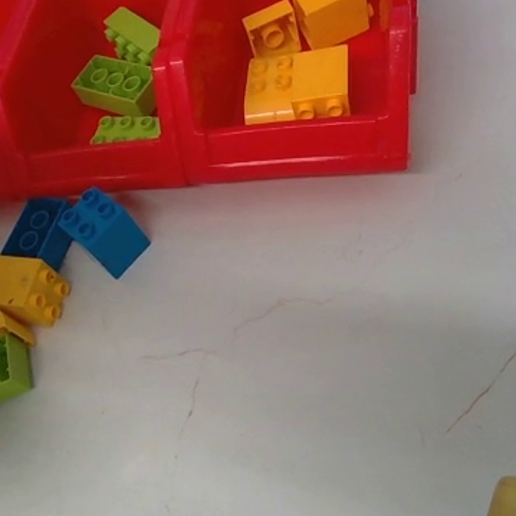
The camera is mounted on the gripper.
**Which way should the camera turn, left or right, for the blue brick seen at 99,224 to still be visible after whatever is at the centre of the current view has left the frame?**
Left

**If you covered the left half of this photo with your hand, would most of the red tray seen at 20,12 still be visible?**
No

